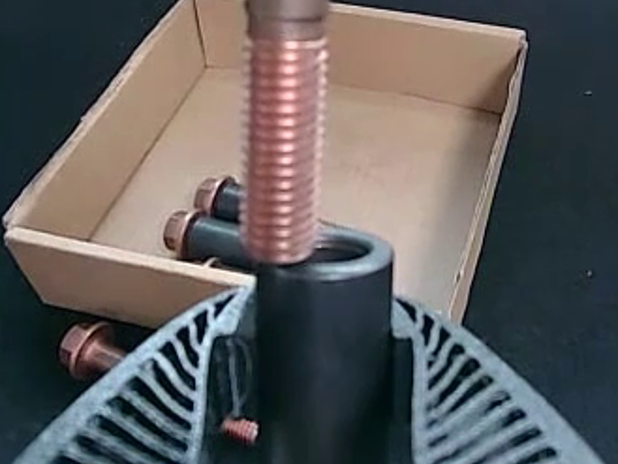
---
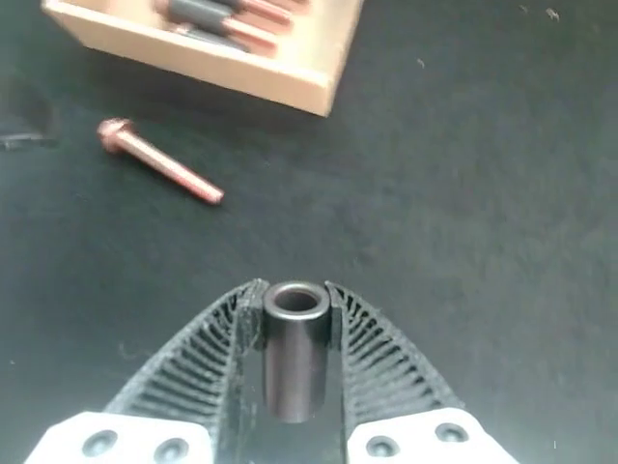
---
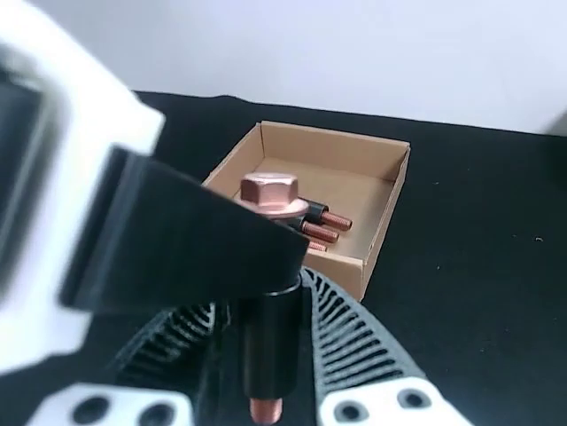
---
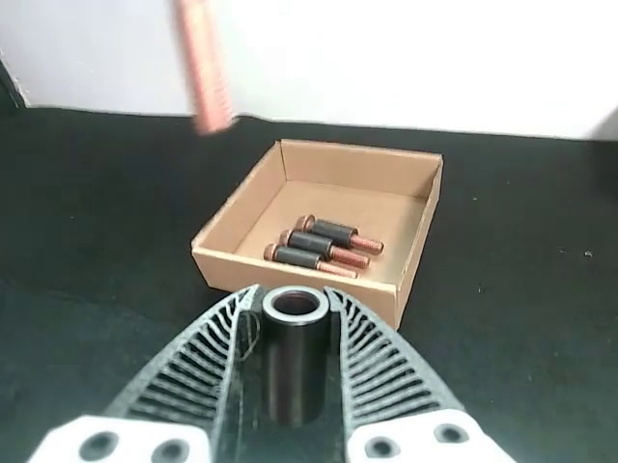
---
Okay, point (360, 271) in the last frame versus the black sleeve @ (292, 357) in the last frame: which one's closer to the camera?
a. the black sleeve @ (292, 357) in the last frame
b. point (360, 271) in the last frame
a.
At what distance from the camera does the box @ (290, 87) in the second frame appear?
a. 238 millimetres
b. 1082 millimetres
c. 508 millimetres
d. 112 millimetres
a.
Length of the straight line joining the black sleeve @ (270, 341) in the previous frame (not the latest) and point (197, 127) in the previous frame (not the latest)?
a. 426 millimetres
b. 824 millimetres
a.
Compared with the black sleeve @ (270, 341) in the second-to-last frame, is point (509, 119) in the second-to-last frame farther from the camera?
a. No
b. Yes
b.
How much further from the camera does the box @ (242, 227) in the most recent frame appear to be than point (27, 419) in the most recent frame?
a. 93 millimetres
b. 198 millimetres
a.
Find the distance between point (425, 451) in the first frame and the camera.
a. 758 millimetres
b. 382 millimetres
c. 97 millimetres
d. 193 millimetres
c.
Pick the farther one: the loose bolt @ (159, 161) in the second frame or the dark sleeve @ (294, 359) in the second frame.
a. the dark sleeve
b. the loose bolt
b.
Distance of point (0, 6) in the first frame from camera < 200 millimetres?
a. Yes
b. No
b.
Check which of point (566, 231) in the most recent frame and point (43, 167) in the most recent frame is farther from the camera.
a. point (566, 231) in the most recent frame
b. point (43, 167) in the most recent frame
b.
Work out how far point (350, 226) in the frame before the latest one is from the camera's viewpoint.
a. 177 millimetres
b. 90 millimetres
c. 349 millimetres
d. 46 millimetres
c.
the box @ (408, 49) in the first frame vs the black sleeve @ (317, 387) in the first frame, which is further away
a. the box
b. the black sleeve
a.
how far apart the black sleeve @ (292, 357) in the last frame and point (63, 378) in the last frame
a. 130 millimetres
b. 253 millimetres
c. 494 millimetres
b.
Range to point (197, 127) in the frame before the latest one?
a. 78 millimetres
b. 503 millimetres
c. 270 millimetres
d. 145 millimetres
b.
